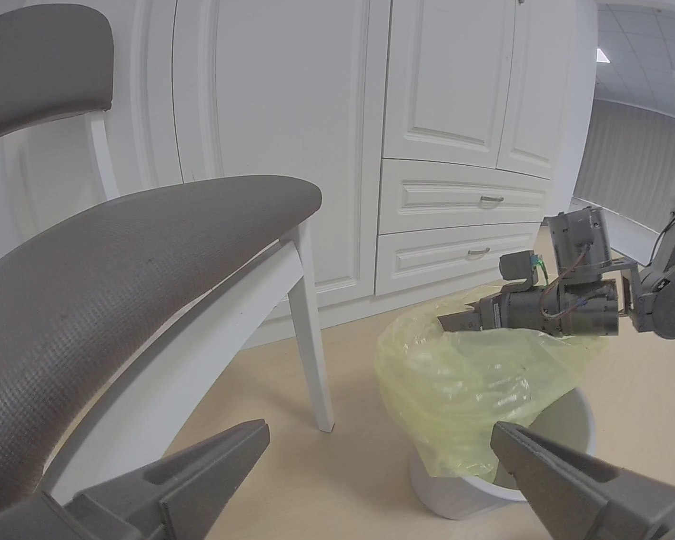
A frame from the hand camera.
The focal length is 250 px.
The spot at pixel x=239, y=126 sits 41 cm from the camera.
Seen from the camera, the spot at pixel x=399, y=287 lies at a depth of 71 cm.
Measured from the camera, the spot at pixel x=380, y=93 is 46 cm away.
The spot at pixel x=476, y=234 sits 72 cm from the camera.
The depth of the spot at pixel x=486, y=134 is 57 cm.
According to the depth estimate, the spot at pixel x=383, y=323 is 72 cm from the camera.
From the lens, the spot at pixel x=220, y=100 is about 38 cm away.
